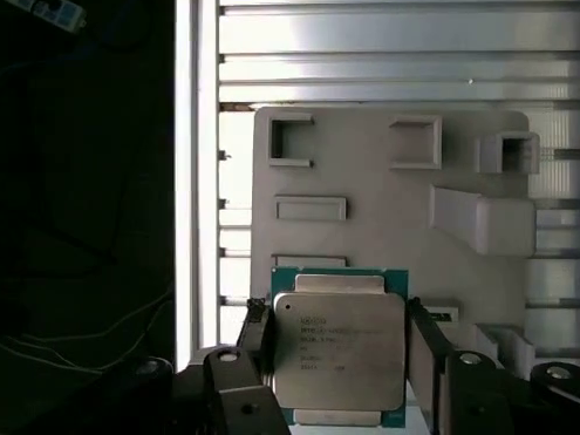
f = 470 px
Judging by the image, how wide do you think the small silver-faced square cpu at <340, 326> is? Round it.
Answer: 4 centimetres
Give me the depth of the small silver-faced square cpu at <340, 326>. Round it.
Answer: 14 centimetres
